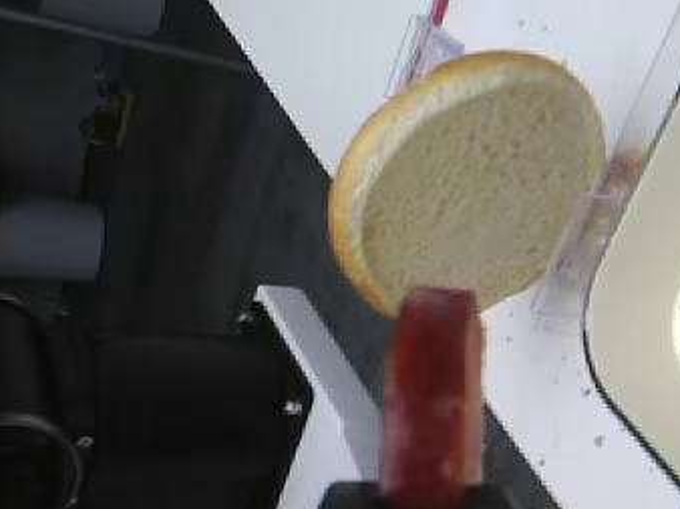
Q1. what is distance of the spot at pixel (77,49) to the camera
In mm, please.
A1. 3458 millimetres

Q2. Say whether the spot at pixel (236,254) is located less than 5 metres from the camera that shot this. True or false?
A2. True

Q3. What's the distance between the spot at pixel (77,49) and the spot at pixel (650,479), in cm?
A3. 341.2 centimetres

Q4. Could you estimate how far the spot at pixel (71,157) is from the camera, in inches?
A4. 140.2 inches

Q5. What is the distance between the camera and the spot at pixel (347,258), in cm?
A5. 27.8 centimetres

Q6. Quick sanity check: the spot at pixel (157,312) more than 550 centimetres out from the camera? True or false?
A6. False

